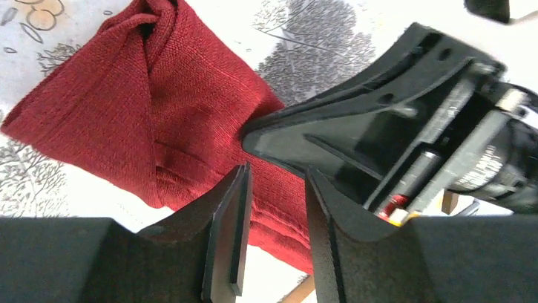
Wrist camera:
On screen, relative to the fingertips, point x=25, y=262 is lower.
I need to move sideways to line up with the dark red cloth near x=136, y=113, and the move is 5.2cm to the left.
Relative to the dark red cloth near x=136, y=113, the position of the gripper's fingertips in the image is lower.
